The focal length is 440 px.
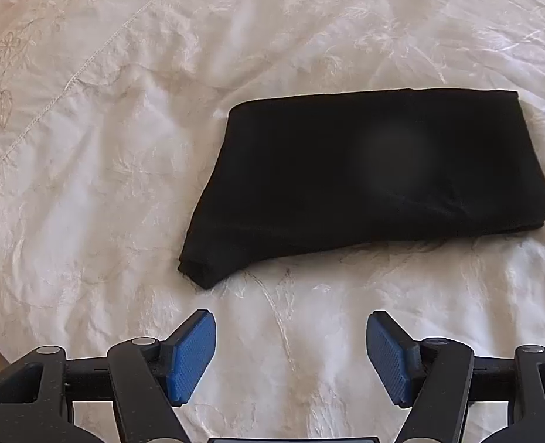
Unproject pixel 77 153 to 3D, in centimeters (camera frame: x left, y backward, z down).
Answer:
(23.1, -47.5, -8.0)

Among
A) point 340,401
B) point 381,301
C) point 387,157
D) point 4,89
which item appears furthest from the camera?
point 4,89

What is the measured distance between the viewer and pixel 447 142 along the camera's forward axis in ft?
1.271

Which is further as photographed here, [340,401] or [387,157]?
[387,157]

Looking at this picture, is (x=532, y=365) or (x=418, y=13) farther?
(x=418, y=13)

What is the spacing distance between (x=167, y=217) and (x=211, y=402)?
0.603ft

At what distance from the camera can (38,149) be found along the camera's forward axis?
1.550ft

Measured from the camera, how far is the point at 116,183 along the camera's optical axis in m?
0.450

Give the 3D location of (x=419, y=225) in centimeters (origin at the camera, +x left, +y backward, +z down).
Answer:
(-12.5, -35.8, 0.4)

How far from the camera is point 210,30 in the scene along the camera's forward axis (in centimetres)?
53.9

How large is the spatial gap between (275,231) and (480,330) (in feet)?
0.623

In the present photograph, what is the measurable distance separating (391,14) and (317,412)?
47.6 centimetres

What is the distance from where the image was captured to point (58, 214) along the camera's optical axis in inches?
16.88

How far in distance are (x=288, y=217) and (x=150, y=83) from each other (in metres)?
0.276

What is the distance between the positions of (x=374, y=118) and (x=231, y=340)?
25.0 centimetres

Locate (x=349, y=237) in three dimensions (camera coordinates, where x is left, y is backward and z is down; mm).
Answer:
(-64, -363, 13)

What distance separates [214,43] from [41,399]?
0.528m

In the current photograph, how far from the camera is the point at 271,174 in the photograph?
0.414 metres

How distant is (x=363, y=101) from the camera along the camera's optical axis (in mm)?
426

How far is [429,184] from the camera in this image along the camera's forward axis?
37.6 cm

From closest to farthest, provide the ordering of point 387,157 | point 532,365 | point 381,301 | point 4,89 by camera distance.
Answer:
point 532,365
point 381,301
point 387,157
point 4,89

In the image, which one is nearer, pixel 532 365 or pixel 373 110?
pixel 532 365

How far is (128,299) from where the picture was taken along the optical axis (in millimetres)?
366
